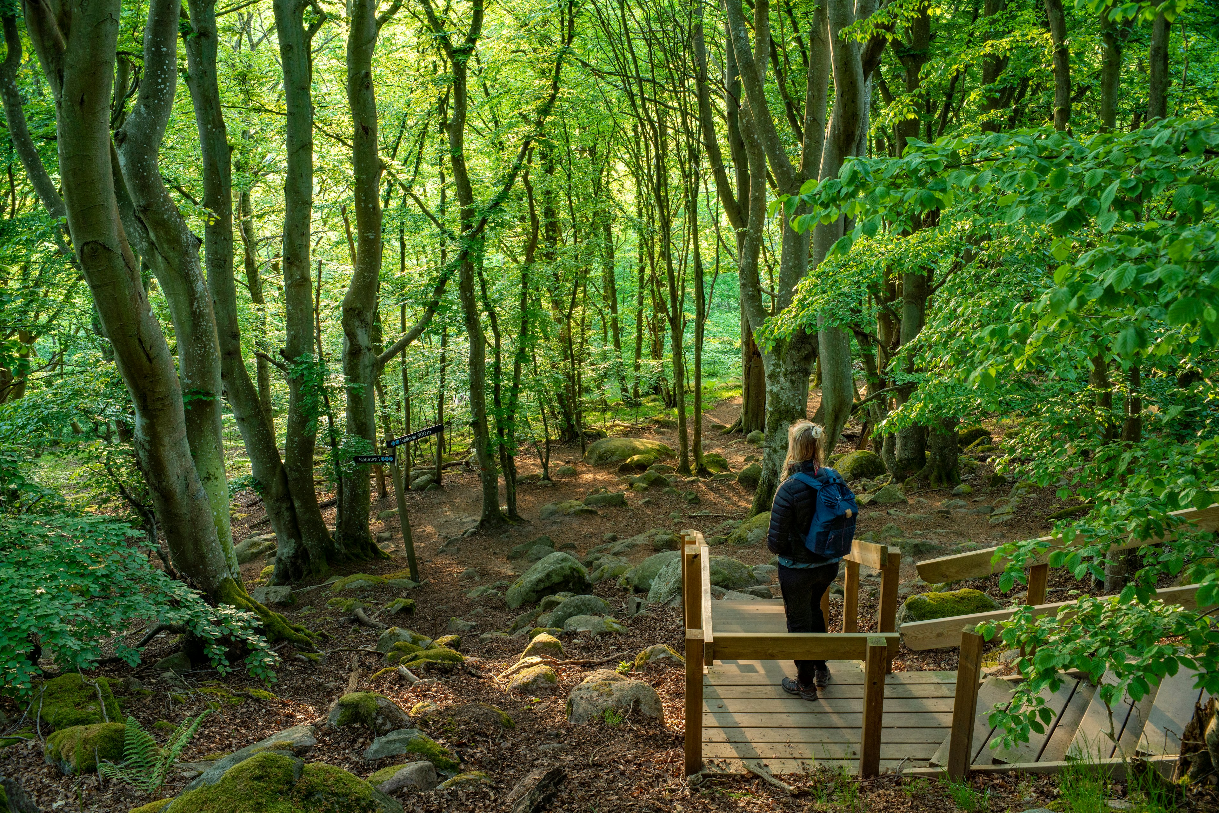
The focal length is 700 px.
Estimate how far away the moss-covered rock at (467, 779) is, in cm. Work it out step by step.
Edges: (435, 789), (492, 779)
Physical span ≈ 33.0 cm
Apparent span = sqrt((492 - 435)^2 + (789 - 779)^2) = 58 px
Distance from the camera = focal length * physical span / apparent span = 700 * 33.0 / 58 = 398.3 cm
